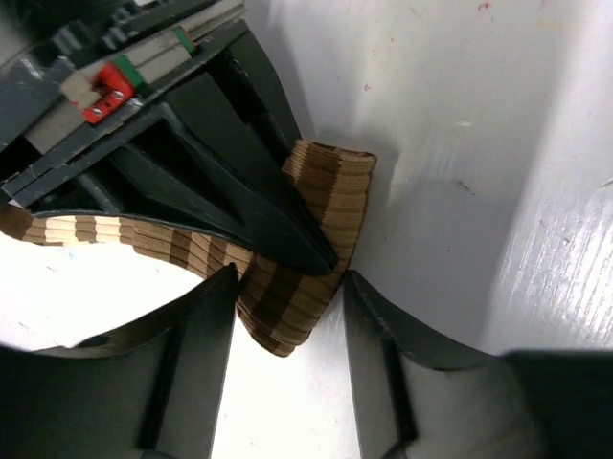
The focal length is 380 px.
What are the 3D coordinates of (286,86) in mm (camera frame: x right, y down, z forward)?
(-8, -60, 154)

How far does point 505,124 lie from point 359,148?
50 mm

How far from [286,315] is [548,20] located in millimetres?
127

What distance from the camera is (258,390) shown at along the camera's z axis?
0.629ft

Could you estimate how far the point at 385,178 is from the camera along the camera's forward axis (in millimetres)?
140

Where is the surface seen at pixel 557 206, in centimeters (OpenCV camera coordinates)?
(7.7, -0.8, 11.4)

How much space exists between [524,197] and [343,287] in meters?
0.072

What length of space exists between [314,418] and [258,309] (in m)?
0.068

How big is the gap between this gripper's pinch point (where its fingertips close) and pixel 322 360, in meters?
0.047

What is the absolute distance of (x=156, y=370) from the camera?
0.228 feet

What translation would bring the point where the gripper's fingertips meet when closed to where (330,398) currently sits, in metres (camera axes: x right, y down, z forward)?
(0.018, 0.058, 0.020)

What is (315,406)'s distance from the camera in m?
0.175

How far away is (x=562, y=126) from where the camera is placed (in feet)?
0.360

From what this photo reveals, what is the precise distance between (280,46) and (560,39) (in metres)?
0.098

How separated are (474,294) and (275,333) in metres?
0.075

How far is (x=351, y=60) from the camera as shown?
139 mm

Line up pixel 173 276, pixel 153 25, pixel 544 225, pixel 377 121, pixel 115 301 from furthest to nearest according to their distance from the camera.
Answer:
pixel 115 301 → pixel 173 276 → pixel 377 121 → pixel 544 225 → pixel 153 25

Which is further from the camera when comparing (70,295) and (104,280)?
(70,295)

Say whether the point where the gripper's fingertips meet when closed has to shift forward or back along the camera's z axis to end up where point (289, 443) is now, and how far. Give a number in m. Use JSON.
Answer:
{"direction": "forward", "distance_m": 0.037}

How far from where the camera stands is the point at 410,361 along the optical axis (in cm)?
6.0

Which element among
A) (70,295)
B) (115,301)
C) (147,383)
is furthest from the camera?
(70,295)

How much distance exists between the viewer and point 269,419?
0.627 ft

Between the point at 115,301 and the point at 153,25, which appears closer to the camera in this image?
the point at 153,25

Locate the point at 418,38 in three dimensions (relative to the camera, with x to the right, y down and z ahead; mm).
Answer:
(38, -66, 126)

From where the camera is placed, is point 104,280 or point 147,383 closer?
point 147,383

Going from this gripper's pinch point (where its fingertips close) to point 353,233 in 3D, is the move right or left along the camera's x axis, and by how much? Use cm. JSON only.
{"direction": "right", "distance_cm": 2.4}

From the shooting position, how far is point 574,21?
10.5 centimetres
